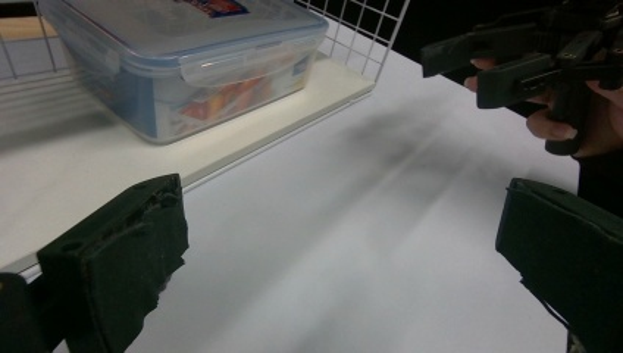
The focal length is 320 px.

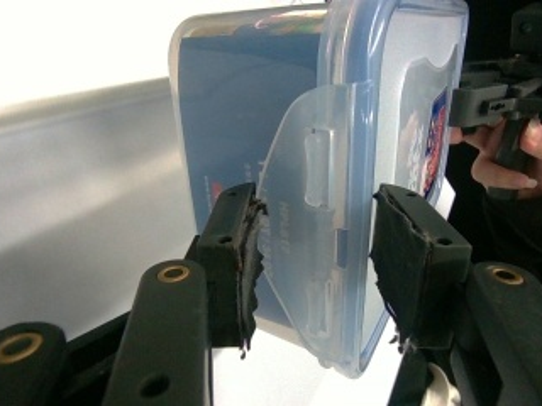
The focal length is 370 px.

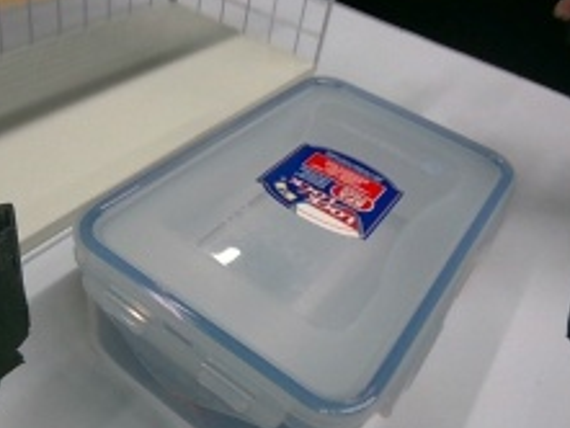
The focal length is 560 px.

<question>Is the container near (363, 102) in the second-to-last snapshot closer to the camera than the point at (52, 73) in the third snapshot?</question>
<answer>yep</answer>
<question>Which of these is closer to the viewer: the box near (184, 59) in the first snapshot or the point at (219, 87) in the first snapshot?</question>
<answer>box near (184, 59) in the first snapshot</answer>
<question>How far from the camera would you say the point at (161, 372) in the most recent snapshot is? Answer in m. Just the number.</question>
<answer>0.199</answer>
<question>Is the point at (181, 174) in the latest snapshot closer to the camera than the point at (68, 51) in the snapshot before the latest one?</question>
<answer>nope</answer>
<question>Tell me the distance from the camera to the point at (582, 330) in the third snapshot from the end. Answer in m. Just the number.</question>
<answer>0.065</answer>
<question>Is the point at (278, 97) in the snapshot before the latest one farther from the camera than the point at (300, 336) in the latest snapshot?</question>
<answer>nope</answer>
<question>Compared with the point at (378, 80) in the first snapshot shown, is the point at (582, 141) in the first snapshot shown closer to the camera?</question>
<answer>yep</answer>
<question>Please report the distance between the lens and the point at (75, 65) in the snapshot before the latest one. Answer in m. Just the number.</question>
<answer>0.186</answer>
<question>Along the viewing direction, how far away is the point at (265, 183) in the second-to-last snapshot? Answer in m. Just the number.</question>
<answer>0.116</answer>
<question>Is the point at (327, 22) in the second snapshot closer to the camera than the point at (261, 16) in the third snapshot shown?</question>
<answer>yep</answer>
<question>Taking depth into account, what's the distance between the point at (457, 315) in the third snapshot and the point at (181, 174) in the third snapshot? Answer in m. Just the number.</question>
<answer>0.163</answer>
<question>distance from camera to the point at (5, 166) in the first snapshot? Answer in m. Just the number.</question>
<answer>0.181</answer>
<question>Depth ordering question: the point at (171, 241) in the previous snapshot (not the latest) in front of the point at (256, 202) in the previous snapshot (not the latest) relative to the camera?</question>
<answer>nope</answer>
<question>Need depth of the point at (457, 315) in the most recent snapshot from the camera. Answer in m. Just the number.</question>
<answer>0.296</answer>
